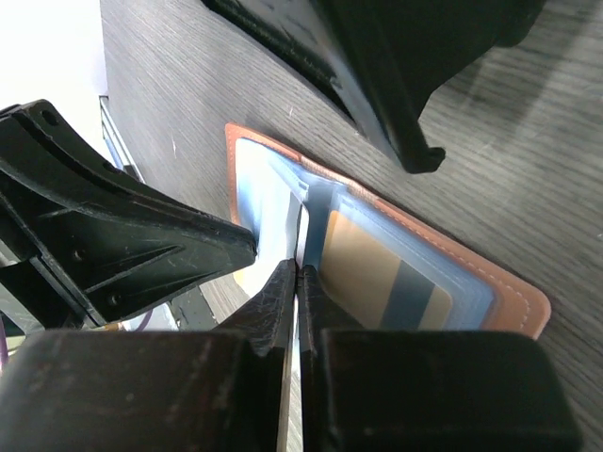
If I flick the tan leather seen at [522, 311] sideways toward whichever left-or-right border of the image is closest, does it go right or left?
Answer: right
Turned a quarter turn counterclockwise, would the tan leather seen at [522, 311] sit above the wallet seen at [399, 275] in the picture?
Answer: yes
